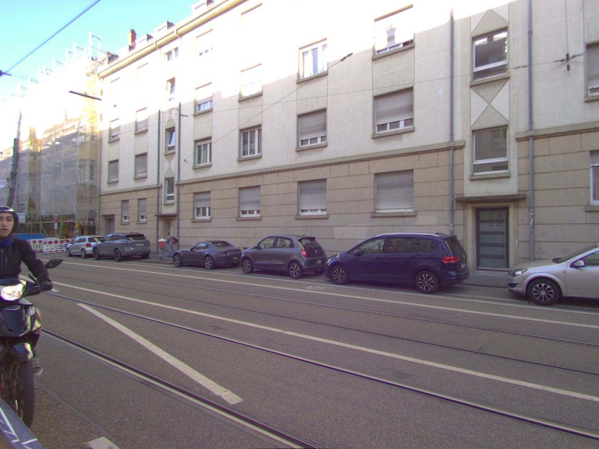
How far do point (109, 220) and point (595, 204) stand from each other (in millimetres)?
31945

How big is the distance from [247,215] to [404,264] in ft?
38.0

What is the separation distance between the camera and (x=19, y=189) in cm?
3789

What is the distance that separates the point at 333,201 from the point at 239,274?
208 inches

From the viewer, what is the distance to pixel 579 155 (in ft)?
37.8

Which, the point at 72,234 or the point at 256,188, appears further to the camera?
the point at 72,234

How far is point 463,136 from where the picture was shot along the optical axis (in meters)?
13.6

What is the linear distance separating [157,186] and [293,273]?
16013 millimetres

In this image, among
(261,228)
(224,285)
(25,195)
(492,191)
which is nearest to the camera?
(224,285)

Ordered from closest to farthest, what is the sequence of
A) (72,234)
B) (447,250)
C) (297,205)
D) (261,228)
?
(447,250)
(297,205)
(261,228)
(72,234)

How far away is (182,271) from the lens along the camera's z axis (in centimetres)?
1639

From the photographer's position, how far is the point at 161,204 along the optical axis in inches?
1002

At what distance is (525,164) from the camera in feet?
40.6

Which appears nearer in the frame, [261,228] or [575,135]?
[575,135]

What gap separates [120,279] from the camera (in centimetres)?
1241

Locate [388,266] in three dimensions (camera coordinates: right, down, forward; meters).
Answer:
(2.62, 1.20, 10.99)

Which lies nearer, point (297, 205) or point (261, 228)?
point (297, 205)

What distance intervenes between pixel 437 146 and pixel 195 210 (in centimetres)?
1511

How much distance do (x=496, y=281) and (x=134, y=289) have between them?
35.4ft

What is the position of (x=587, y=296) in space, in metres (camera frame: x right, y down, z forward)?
(6.32, 1.53, 8.28)

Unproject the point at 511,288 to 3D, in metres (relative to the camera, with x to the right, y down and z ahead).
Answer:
(5.30, 1.55, 9.42)

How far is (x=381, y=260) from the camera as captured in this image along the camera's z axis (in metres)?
11.1

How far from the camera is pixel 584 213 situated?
450 inches
